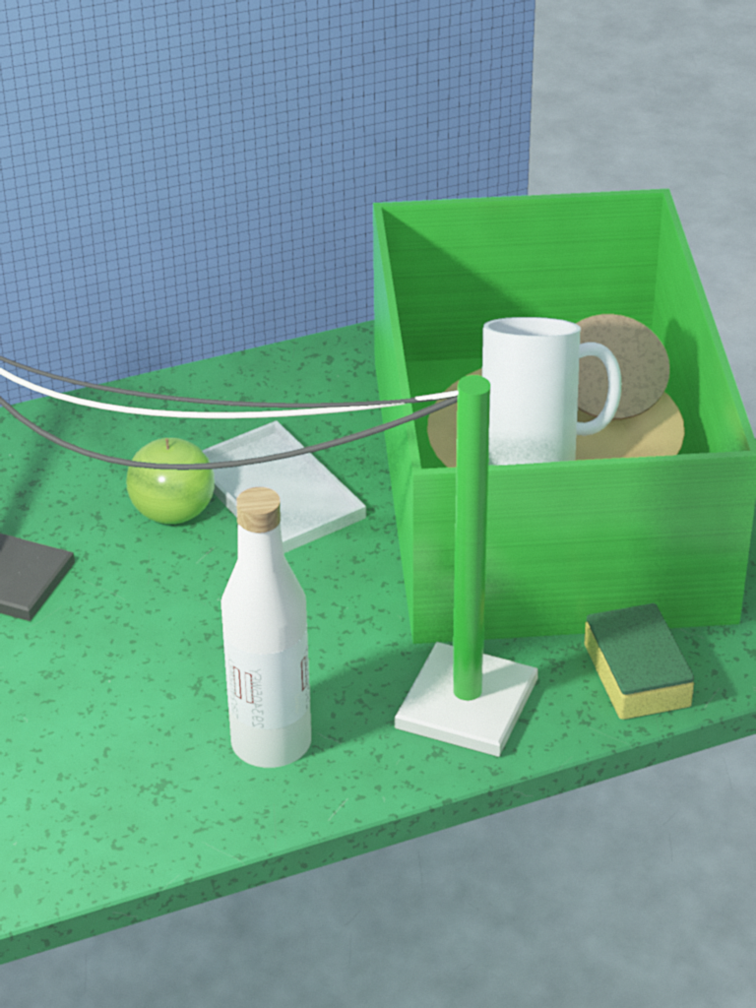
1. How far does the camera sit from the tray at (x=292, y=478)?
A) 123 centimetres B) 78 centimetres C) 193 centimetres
C
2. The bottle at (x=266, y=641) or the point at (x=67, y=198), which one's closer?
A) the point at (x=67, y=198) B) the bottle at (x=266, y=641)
B
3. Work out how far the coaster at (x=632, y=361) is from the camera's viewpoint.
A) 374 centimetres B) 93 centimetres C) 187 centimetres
C
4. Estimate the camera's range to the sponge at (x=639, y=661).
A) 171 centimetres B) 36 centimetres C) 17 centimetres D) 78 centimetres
A
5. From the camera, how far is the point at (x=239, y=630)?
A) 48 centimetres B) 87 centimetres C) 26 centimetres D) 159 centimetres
D
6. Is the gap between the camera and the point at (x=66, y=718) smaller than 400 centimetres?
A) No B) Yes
B
